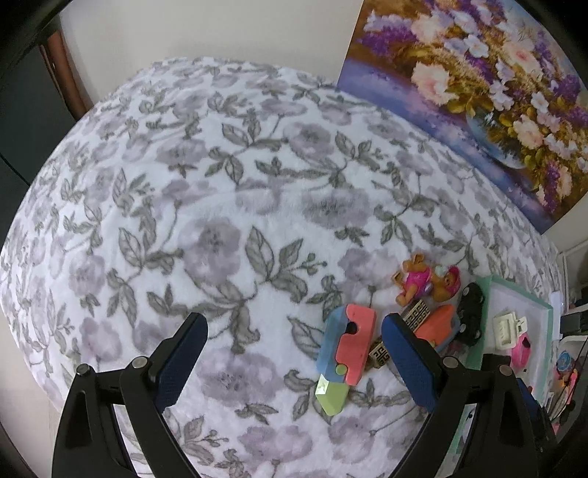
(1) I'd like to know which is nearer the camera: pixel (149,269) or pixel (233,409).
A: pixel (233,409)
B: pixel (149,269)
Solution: A
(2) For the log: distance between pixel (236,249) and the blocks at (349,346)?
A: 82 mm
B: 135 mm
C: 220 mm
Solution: B
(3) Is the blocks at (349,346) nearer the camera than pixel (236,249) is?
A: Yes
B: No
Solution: A
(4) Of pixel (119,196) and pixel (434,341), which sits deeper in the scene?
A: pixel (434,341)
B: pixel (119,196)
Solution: B
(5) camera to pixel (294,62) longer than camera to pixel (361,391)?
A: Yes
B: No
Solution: A
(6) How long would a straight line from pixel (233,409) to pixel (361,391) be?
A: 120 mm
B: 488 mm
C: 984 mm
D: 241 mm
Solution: A
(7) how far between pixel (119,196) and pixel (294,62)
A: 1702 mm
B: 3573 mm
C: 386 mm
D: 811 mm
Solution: C
